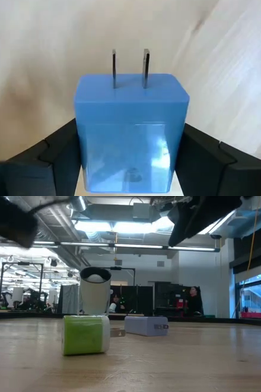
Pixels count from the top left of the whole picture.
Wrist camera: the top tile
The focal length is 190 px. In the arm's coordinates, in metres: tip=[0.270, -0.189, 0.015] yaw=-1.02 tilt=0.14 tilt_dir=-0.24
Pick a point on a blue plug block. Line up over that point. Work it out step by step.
Blue plug block: pixel (130, 131)
Spot straight below the gripper: (124, 124)
Gap right in the picture ~ -0.004 m
Gap up in the picture ~ 0.009 m (measured parallel to the ground, though from here the point appears below the landing spot)
Picture right, in the arm's axes = (cos(yaw), sin(yaw)) = (cos(-1.02), sin(-1.02)) = (0.523, -0.852)
Picture up, in the arm's axes = (-sin(yaw), cos(yaw)) = (0.852, 0.523)
Move = gap right * picture right + gap up * picture up = -0.004 * (0.523, -0.852) + 0.009 * (0.852, 0.523) = (0.006, 0.008) m
New position = tip + move = (0.270, -0.189) + (0.006, 0.008) = (0.276, -0.181) m
Distance to move = sqrt(0.006**2 + 0.008**2) = 0.010 m
Lined up to begin with (within 0.02 m)? 0.010 < 0.02, so yes
